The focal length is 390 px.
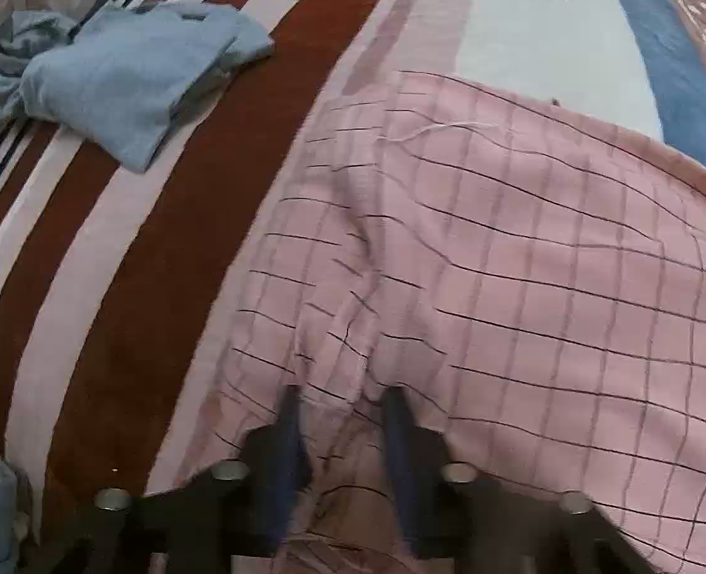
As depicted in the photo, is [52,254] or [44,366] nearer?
[44,366]

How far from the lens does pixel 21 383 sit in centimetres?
17.9

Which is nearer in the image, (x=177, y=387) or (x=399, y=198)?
(x=399, y=198)

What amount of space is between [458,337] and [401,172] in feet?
0.193

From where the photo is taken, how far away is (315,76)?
224 millimetres

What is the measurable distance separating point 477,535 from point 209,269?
16.7cm

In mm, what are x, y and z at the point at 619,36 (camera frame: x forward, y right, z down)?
(205, 213, -199)

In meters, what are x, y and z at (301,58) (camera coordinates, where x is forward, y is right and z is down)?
(0.234, -0.034, -0.158)

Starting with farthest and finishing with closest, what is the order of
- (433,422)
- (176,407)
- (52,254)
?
(52,254) > (176,407) > (433,422)

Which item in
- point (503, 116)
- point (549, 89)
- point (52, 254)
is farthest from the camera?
point (52, 254)

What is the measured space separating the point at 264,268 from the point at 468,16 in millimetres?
244

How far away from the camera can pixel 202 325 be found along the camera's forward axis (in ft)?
0.570

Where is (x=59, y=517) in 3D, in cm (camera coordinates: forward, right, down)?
(14.4, -16.7, 13.1)

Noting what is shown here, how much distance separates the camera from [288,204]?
0.148 metres

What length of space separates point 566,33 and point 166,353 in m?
0.335

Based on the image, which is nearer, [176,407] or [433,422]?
[433,422]

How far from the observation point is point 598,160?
11.9cm

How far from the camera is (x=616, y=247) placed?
0.352ft

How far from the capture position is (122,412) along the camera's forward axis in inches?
6.42

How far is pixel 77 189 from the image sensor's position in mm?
234

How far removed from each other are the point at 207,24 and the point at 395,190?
214 millimetres

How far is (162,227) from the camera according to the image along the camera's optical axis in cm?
20.0
